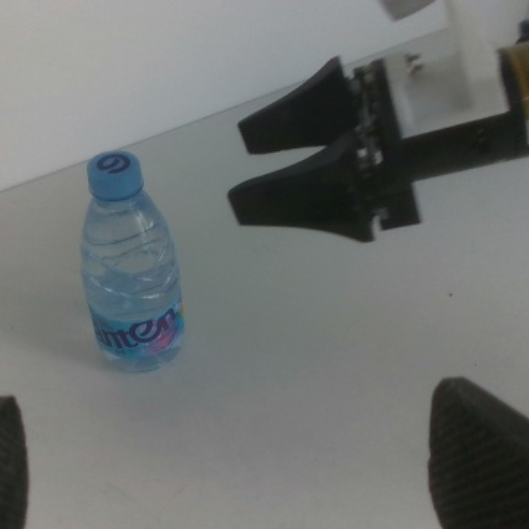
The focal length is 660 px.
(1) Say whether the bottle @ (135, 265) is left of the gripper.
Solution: yep
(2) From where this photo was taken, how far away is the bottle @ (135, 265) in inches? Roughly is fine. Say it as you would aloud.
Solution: sixteen inches
